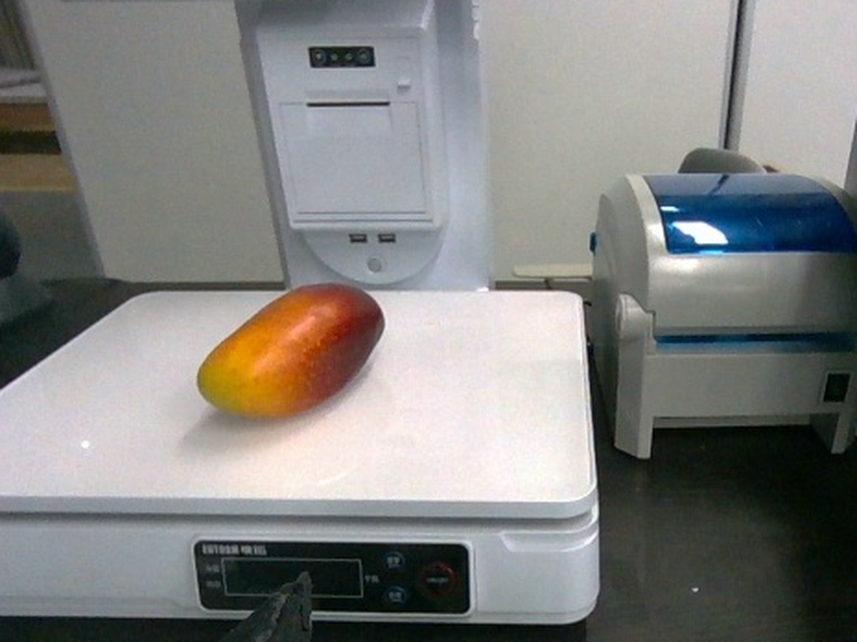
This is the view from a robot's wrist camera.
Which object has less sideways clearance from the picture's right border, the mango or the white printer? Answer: the white printer
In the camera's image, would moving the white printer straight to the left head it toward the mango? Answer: yes
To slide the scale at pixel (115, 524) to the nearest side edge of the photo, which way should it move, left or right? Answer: left
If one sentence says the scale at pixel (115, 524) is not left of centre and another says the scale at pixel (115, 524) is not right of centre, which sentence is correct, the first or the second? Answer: the second
